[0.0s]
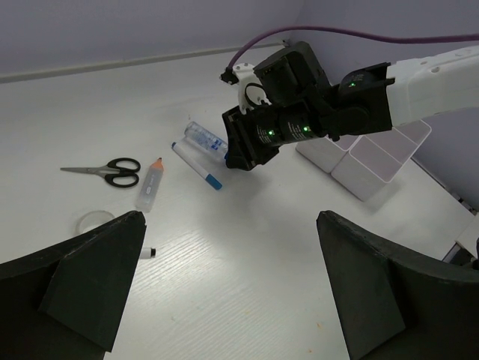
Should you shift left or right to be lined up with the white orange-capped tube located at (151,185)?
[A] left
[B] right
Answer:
A
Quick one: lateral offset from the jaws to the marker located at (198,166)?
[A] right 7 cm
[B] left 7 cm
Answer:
B
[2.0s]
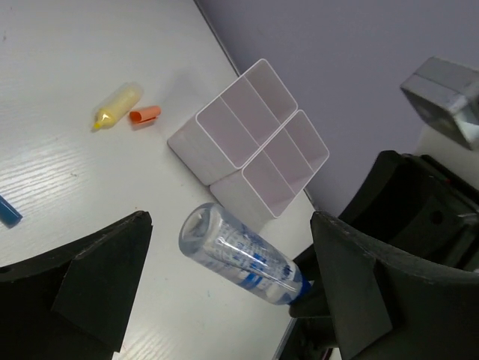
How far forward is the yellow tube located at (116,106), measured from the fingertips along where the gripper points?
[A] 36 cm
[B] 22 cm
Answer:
B
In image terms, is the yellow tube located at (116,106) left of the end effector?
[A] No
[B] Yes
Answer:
B
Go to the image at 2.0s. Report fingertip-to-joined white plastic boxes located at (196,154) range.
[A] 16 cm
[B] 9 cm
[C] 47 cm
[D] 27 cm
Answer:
D
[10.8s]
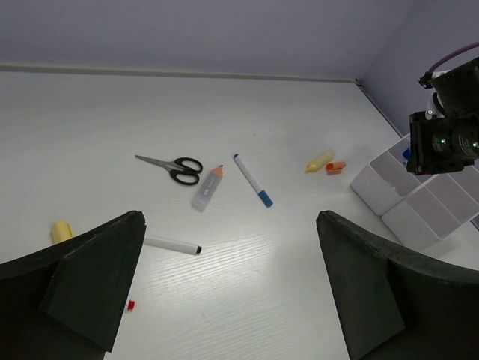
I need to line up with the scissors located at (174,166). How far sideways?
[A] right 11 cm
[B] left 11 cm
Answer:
B
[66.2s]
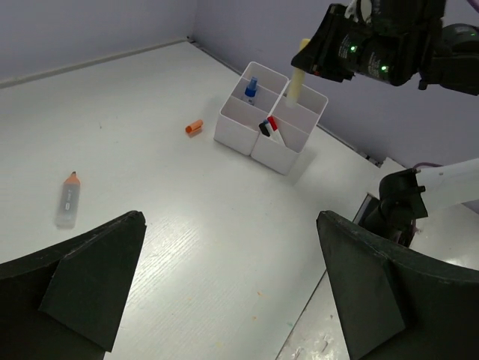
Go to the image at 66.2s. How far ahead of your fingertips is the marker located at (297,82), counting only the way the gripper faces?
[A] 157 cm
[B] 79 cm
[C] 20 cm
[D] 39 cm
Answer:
D
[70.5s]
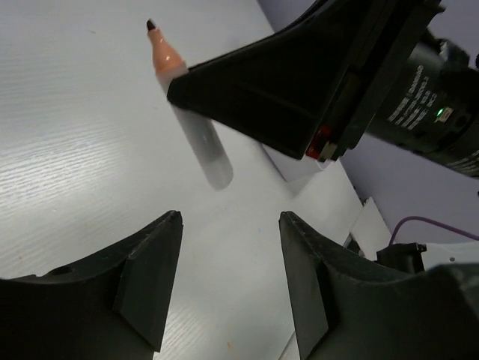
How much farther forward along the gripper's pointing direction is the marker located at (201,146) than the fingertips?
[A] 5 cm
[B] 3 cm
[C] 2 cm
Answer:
A
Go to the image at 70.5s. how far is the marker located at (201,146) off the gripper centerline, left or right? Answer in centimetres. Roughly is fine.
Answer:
Left 2 cm
